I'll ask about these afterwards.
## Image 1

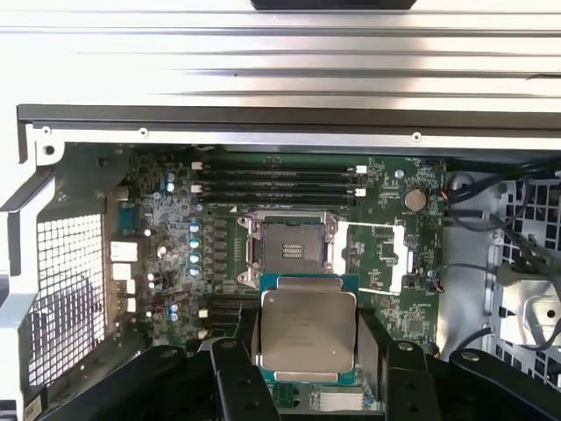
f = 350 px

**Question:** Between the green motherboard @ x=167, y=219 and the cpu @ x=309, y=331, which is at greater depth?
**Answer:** That's the green motherboard.

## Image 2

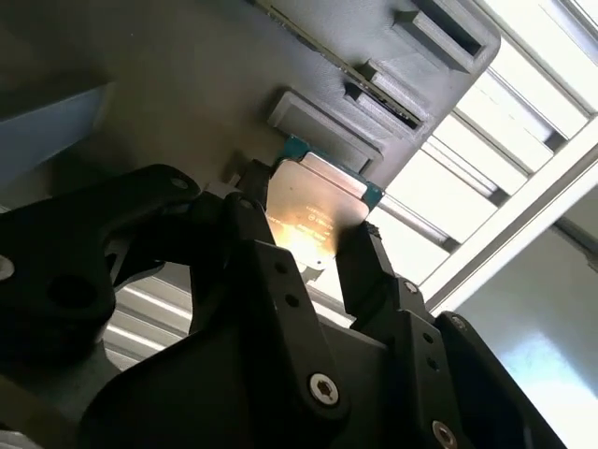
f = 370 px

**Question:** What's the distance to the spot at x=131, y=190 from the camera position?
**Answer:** Close to 94 millimetres.

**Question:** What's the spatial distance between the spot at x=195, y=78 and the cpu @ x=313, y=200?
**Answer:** The distance is about 85 millimetres.

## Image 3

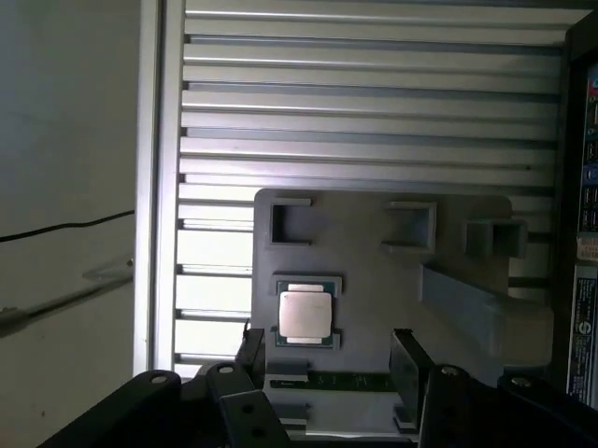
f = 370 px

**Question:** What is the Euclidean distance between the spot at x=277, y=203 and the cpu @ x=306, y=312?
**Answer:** About 92 millimetres.

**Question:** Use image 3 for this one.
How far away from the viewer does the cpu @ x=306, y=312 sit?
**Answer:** I'd estimate 299 millimetres.

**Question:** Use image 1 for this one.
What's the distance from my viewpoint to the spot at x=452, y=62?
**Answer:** Its depth is about 161 millimetres.

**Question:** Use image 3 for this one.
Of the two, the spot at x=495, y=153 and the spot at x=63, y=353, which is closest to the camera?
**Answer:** Going with the spot at x=495, y=153.

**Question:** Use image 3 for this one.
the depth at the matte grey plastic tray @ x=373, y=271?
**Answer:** 312 millimetres or so.

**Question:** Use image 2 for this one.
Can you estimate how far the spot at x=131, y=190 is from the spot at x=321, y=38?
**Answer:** Approximately 117 millimetres.

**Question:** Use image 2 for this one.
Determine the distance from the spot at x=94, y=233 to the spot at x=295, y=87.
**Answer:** Roughly 127 millimetres.

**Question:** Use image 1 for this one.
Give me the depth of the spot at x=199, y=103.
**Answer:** 171 millimetres.

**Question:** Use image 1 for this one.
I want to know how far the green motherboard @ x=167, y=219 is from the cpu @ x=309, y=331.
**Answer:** 216 millimetres or so.

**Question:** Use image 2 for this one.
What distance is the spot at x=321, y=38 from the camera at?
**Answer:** Looks like 166 millimetres.

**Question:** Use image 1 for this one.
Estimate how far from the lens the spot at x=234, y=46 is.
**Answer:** 163 millimetres from the camera.

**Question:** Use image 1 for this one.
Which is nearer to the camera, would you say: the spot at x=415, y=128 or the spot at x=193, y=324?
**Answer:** I'd say the spot at x=415, y=128.

